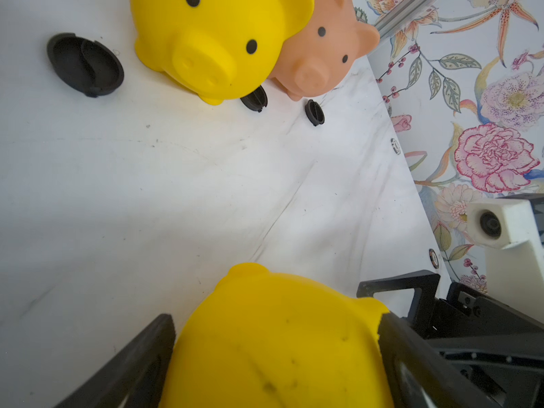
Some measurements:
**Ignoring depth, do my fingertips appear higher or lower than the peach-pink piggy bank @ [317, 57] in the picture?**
lower

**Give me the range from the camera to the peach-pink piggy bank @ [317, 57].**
approximately 21.8cm

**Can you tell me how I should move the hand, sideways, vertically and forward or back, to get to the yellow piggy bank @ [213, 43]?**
left: 3.6cm; up: 10.3cm; forward: 8.8cm

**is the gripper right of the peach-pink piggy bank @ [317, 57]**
no

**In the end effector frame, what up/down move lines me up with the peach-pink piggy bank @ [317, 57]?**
up: 10.2cm

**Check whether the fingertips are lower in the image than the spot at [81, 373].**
no

